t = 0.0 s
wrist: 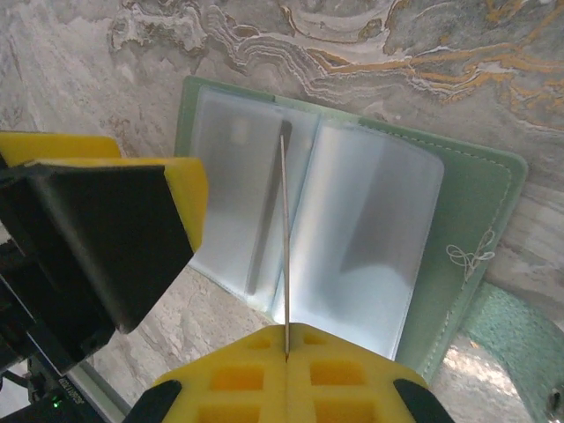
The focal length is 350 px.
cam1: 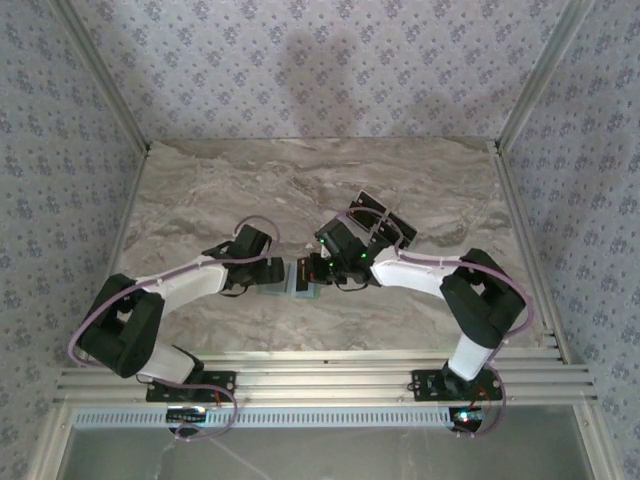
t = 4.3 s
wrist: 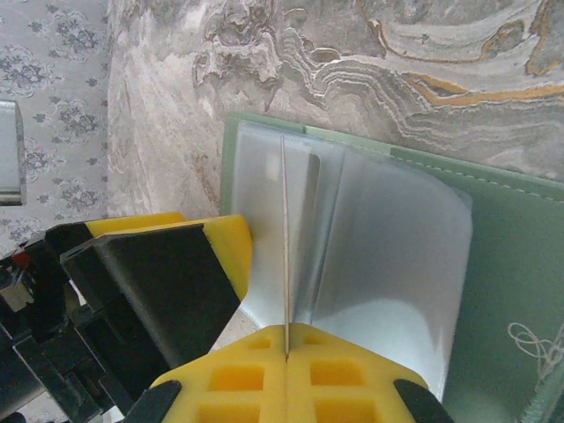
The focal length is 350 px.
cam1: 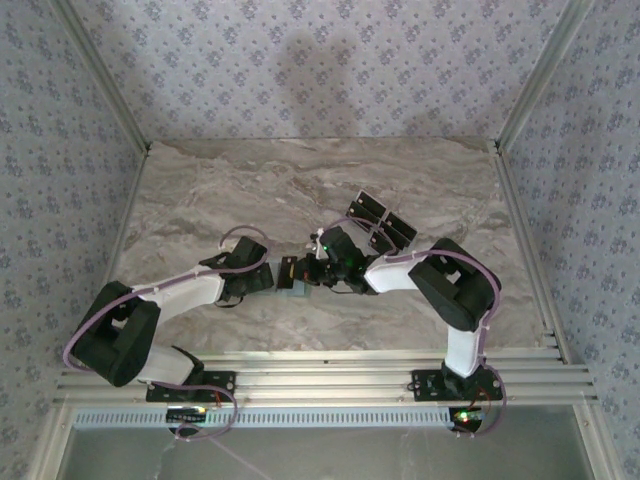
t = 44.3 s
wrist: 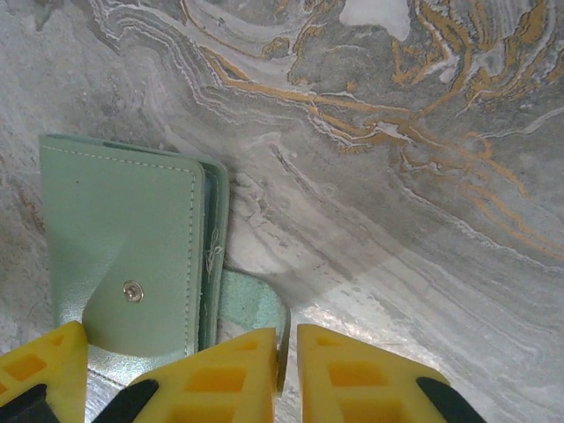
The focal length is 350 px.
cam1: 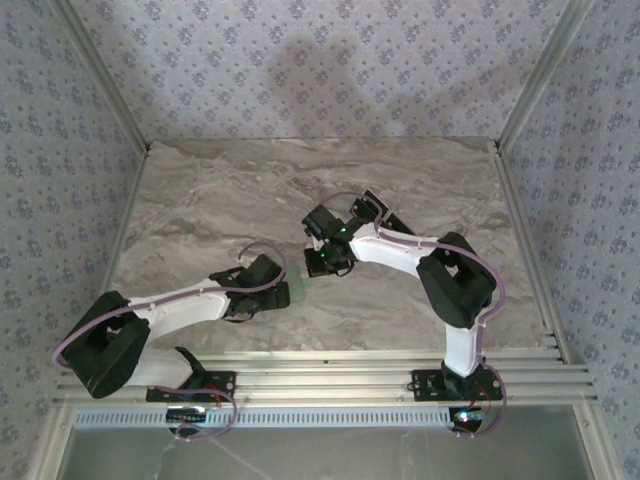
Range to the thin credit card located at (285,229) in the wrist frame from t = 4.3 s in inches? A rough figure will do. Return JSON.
{"result_in": 5}
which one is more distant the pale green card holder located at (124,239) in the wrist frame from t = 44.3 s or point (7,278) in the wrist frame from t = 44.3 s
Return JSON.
{"result": "point (7,278) in the wrist frame from t = 44.3 s"}
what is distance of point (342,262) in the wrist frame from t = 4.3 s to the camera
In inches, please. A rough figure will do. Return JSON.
{"result_in": 5}
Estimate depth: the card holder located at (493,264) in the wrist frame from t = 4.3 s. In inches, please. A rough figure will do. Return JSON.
{"result_in": 3}
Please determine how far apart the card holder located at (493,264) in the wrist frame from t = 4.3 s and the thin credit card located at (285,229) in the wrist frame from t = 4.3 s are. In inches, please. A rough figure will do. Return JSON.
{"result_in": 3}
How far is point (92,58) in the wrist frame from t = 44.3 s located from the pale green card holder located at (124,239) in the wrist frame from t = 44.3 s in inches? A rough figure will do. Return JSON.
{"result_in": 3}
